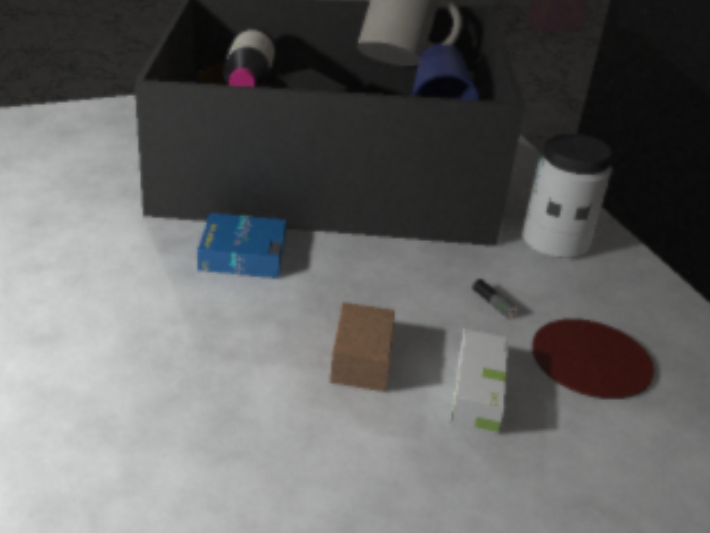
| pixel [457, 64] depth from viewpoint | 100.7 cm |
| the mug at [404, 17] distance to camera | 104.2 cm |
| the box at [479, 382] camera range | 74.9 cm |
| the coaster at [593, 359] observed depth | 83.1 cm |
| the jar at [568, 196] distance from viewpoint | 91.6 cm |
| pixel [665, 225] depth from viewpoint | 140.9 cm |
| pixel [364, 87] observed depth | 117.9 cm |
| depth reading for pixel [318, 87] | 101.1 cm |
